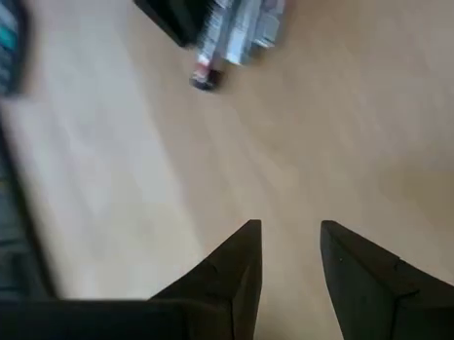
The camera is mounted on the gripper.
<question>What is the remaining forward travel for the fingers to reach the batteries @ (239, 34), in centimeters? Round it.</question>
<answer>About 8 centimeters.</answer>
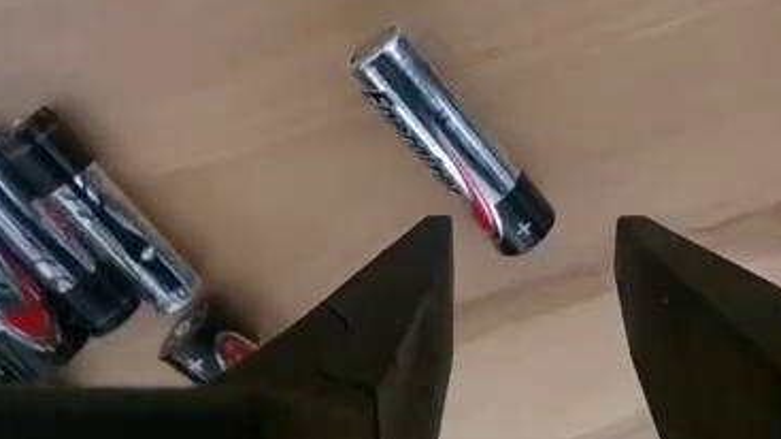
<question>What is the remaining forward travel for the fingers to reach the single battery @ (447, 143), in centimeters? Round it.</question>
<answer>About 2 centimeters.</answer>
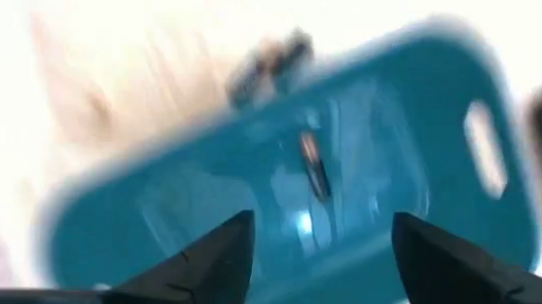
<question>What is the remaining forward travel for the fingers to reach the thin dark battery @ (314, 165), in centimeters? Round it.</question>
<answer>About 10 centimeters.</answer>
